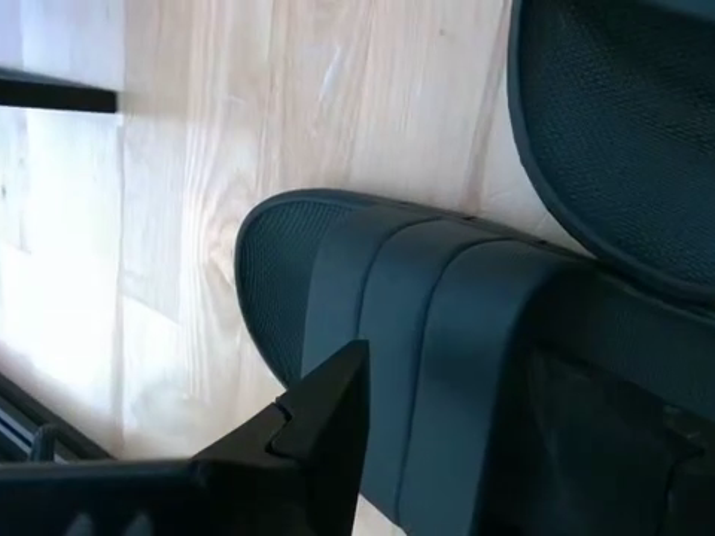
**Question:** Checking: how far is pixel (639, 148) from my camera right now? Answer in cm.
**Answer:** about 11.2 cm

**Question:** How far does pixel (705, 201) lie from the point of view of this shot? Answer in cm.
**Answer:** about 10.7 cm

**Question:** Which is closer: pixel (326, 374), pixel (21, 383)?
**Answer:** pixel (326, 374)

